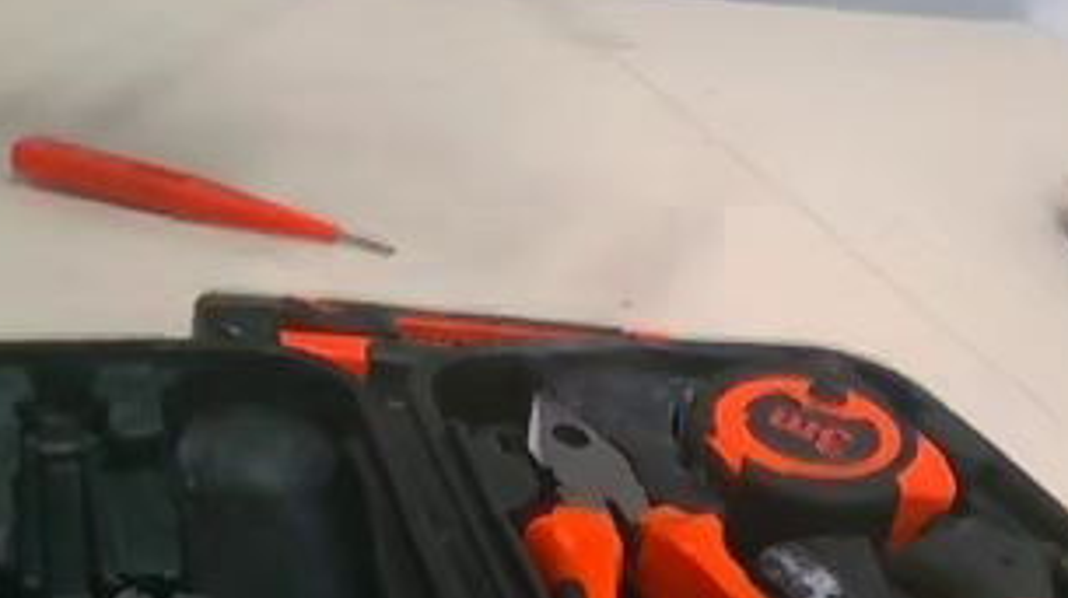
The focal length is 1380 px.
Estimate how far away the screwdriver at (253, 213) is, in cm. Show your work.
Actual size ≈ 12.3 cm
Edge pixels: (10, 153), (394, 249)
Size in the image = sqrt((394 - 10)^2 + (249 - 153)^2) = 396 px
Distance = focal length * actual size / size in the image = 1380 * 12.3 / 396 = 42.9 cm
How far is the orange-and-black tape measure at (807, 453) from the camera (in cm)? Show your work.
Actual size ≈ 6.1 cm
Edge pixels: (695, 443), (949, 467)
Size in the image = sqrt((949 - 695)^2 + (467 - 443)^2) = 255 px
Distance = focal length * actual size / size in the image = 1380 * 6.1 / 255 = 33.0 cm
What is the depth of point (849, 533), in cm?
31.0
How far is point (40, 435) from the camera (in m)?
0.289
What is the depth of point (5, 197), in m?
0.418
